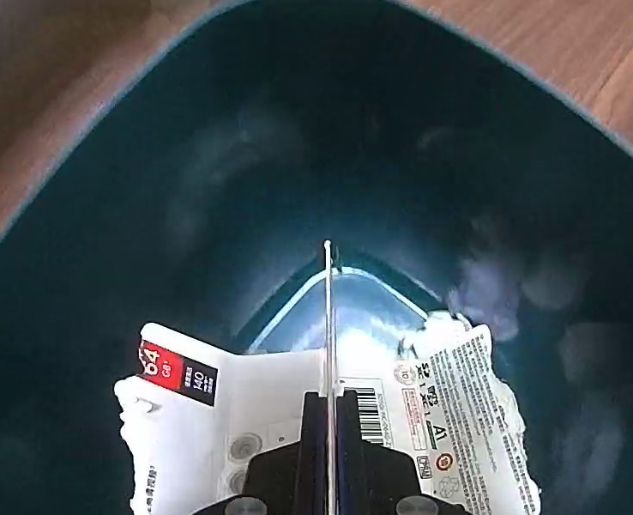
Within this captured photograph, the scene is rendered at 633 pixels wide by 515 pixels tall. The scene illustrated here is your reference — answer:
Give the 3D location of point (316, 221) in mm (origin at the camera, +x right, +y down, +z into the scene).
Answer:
(0, -23, 348)

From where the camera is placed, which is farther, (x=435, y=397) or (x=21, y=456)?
(x=21, y=456)

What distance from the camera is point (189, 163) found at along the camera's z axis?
0.200 meters

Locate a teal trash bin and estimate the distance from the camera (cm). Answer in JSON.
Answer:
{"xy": [632, 223], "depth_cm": 14.9}

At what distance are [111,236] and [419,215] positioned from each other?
0.554 feet

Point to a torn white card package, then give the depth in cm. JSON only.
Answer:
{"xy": [195, 421], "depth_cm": 12.9}

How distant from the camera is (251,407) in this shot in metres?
0.137

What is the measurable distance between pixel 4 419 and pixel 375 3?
19.4 cm

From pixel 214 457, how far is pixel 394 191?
19.1 centimetres

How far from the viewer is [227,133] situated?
20.6 cm

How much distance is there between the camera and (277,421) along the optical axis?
0.133 m

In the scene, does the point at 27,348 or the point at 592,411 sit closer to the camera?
the point at 27,348

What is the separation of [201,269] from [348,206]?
4.04 inches

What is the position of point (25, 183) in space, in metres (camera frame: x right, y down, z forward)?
(-0.299, -0.077, 0.479)

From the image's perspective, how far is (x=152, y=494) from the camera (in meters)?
0.110

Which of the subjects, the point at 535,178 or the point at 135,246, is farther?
the point at 135,246

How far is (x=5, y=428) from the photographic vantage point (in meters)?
0.164

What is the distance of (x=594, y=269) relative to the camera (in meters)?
0.187

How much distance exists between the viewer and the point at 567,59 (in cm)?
46.0
